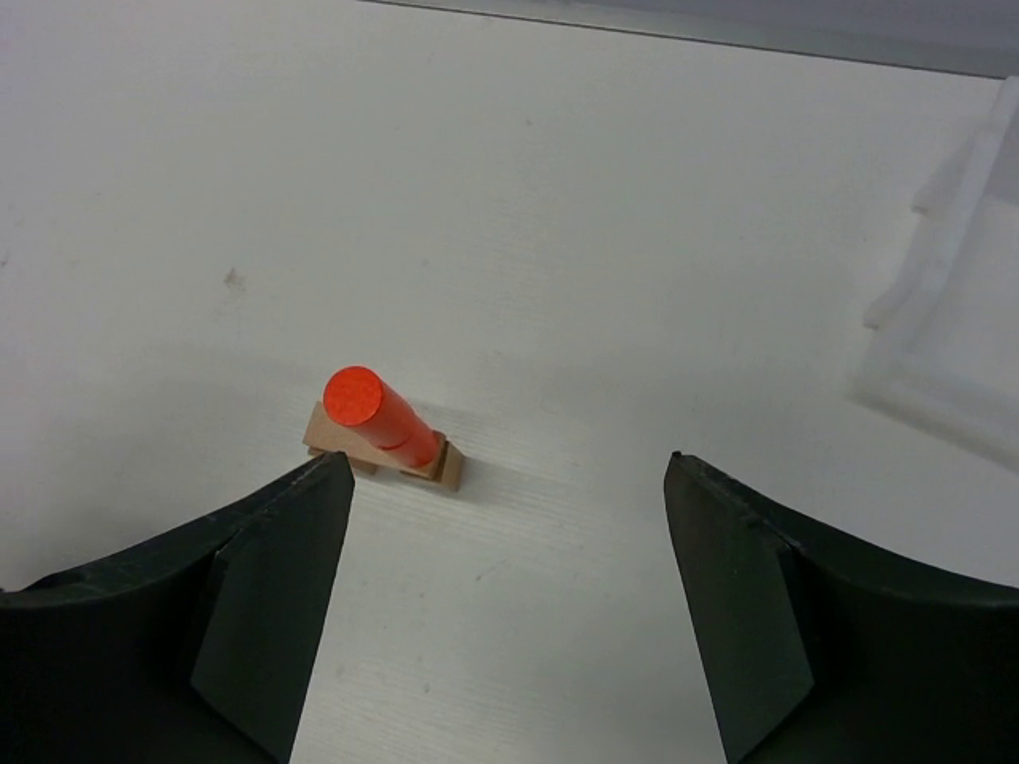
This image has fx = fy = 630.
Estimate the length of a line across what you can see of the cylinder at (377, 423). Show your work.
True size ≈ 2.2 cm
Edge pixels: (365, 437), (401, 399)
Size in the image = √((401 − 365)² + (437 − 399)²) = 52 px
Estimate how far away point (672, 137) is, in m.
0.440
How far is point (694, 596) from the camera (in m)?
0.127
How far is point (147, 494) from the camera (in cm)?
41.1
